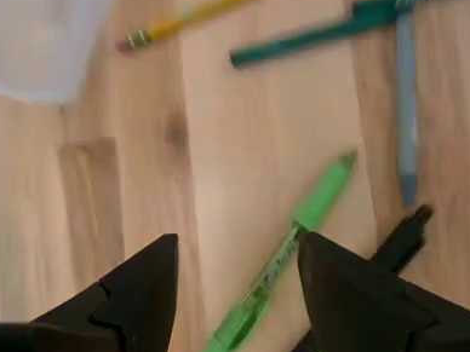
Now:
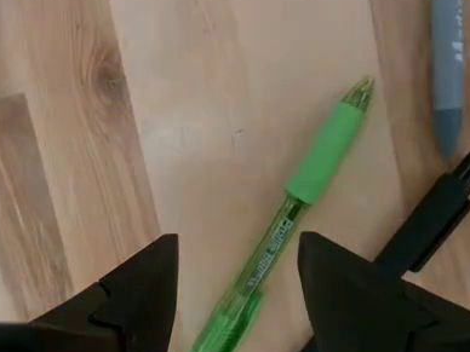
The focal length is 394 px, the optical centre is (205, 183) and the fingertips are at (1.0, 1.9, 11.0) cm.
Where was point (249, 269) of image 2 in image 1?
[262, 275]
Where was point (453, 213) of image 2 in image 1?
[412, 245]
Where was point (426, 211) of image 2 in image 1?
[392, 243]
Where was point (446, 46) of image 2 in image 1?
[406, 132]
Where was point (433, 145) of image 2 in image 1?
[398, 200]
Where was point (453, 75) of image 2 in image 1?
[411, 150]
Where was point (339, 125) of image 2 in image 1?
[332, 177]
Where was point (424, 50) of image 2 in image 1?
[393, 135]
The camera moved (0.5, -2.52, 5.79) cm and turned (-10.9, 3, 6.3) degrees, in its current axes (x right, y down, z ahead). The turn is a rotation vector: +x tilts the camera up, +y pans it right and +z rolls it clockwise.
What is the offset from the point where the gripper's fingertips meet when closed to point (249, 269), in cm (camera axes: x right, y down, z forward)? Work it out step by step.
In image 1: (262, 275)
Lens distortion: small
Without the rotation = (262, 275) rotated by (10.9, -3, -6.3) degrees = (245, 193)
Shift in y = 193 - 269 = -76 px
Pixels from centre = 193 - 183 = 10 px
Depth = (focal length × move down - pixels from centre × move ahead) / shift = (394 × (-2.52) - 10 × 5.79) / (-76) = (-992.88 - 57.9) / (-76) = -1050.78 / (-76) = 13.8 cm
Right of the camera = (x - centre x) × depth / focal length = (249 - 205) × 13.8 / 394 = 1.5 cm
Down from the camera = (y - centre y) × depth / focal length = (269 - 183) × 13.8 / 394 = 3.0 cm
From the fingertips = (right, down, depth) - fingertips = (1.5, 3.0, 13.8) - (1.0, 1.9, 11.0) = (0.5, 1.1, 2.8) cm
Is that point where the fingertips would close? no
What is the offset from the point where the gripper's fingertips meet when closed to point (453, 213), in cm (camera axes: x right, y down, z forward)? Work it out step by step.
In image 1: (412, 245)
Lens distortion: small
Without the rotation = (412, 245) rotated by (10.9, -3, -6.3) degrees = (386, 148)
Shift in x = 386 - 453 = -67 px
Pixels from centre = 386 - 205 = 181 px
Depth = (focal length × move right - pixels from centre × move ahead) / shift = (394 × 0.5 - 181 × 5.79) / (-67) = (197 - 1047.99) / (-67) = -850.99 / (-67) = 12.7 cm
Right of the camera = (x - centre x) × depth / focal length = (453 - 205) × 12.7 / 394 = 8.0 cm
Down from the camera = (y - centre y) × depth / focal length = (213 - 183) × 12.7 / 394 = 1.0 cm
From the fingertips = (right, down, depth) - fingertips = (8.0, 1.0, 12.7) - (1.0, 1.9, 11.0) = (7.0, -0.9, 1.7) cm
Is that point where the fingertips would close? no
